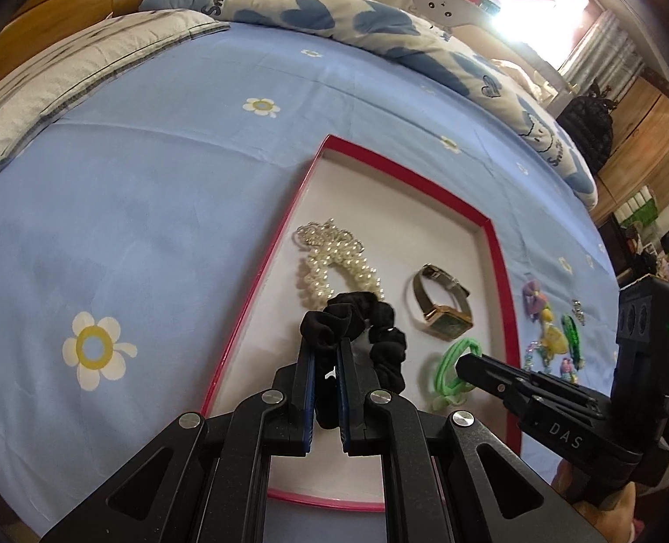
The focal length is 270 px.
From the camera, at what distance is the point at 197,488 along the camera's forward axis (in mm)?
46

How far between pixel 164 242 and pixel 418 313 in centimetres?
19.2

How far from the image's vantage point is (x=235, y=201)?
0.19 metres

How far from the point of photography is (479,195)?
1.162ft

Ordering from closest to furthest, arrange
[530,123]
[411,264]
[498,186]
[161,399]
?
[161,399]
[411,264]
[498,186]
[530,123]

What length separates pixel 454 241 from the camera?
0.27 metres

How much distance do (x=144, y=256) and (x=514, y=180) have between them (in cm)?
63.9

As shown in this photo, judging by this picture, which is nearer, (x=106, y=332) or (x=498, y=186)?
(x=106, y=332)

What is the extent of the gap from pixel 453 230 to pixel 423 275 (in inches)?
3.63

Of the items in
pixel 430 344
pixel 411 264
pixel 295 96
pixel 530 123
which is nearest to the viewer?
pixel 430 344

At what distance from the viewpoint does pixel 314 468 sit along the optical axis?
11.8 cm

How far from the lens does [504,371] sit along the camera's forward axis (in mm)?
139

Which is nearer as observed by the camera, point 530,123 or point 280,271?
point 280,271

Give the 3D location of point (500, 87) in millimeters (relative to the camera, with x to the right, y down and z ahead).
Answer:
(581, -637, 635)

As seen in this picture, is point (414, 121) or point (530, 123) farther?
point (530, 123)

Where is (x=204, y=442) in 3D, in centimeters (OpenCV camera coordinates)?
(-3.6, 4.8, 5.8)

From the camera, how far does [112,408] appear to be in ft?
0.30

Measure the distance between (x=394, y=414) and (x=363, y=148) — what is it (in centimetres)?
24.9

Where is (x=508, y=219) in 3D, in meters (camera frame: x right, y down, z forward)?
(0.275, -0.083, 0.357)

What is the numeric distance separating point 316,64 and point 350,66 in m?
0.10

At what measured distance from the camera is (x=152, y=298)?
0.435 ft

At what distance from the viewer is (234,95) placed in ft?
0.90

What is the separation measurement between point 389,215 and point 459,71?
0.74m
